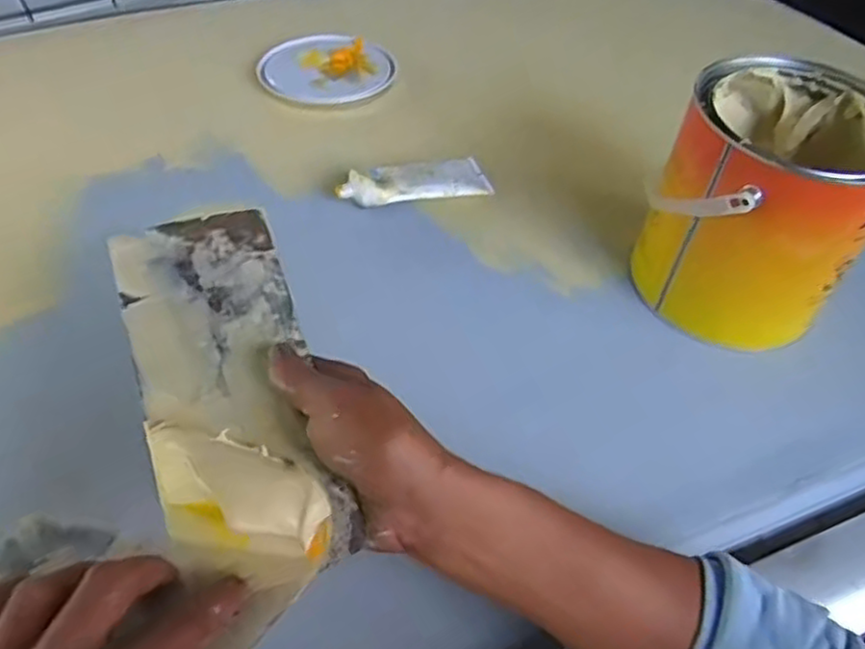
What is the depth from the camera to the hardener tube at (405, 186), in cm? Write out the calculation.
Edges: (335, 193), (487, 177)
Physical span across the line of sight: about 14.0 cm
Span in the image = sqrt((487 - 335)^2 + (193 - 177)^2) = 153 px
Focal length: about 700 px
Depth = focal length * physical span / span in the image = 700 * 14.0 / 153 = 64.1 cm
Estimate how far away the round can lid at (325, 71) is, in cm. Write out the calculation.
Edges: (255, 71), (396, 71)
Physical span across the line of sight: about 15.5 cm
Span in the image = 396 - 255 = 141 px
Depth = focal length * physical span / span in the image = 700 * 15.5 / 141 = 77.0 cm
